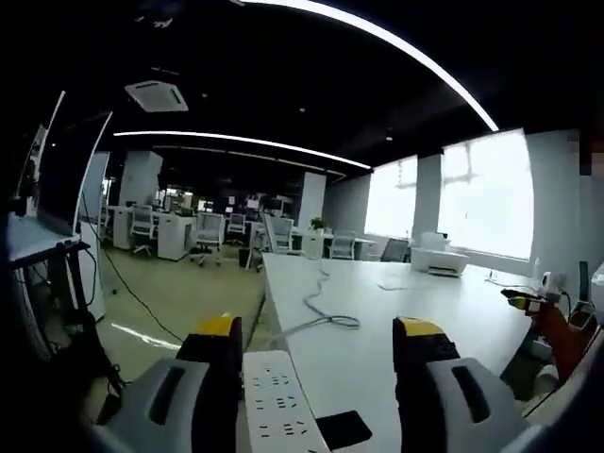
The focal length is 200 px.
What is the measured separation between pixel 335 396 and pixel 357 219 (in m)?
5.515

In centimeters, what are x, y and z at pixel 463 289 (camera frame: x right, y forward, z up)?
(78.1, 78.1, -32.3)

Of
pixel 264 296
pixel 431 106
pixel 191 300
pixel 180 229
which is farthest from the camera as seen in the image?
pixel 180 229

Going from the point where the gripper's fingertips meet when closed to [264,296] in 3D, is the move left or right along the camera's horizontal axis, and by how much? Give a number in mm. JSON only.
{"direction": "left", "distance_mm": 258}

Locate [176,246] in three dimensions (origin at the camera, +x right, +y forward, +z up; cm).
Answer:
(-233.9, 278.2, -32.9)

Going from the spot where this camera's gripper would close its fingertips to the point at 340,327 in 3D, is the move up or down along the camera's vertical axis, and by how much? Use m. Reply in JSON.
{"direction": "down", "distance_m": 0.177}

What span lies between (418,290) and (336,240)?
9.205ft

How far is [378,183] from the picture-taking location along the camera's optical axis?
4.813 metres

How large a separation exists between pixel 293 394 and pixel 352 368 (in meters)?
0.123

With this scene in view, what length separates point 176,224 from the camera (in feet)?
9.022

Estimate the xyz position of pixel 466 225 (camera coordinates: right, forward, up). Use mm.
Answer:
(2358, 2405, 37)

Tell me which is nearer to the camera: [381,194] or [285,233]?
[285,233]

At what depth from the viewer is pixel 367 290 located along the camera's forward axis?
2.403 ft

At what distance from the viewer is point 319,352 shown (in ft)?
0.994

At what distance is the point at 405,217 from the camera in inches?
150.55

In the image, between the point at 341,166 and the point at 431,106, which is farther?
the point at 341,166

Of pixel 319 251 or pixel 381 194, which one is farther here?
pixel 381 194

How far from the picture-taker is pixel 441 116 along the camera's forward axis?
2173mm

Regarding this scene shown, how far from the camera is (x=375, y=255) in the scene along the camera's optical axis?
4.143 meters

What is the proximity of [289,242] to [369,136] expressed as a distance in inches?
98.52

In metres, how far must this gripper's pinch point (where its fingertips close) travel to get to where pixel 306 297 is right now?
0.477

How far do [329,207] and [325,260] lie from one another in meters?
5.913

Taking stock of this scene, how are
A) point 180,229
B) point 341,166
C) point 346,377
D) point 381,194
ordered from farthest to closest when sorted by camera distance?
point 341,166, point 381,194, point 180,229, point 346,377

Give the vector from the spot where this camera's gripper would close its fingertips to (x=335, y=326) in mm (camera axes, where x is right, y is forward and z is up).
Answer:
(51, 289, -175)

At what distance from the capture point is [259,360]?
0.239 metres

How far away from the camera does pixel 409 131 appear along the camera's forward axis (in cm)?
290.3

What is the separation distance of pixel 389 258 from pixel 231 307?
248.5 centimetres
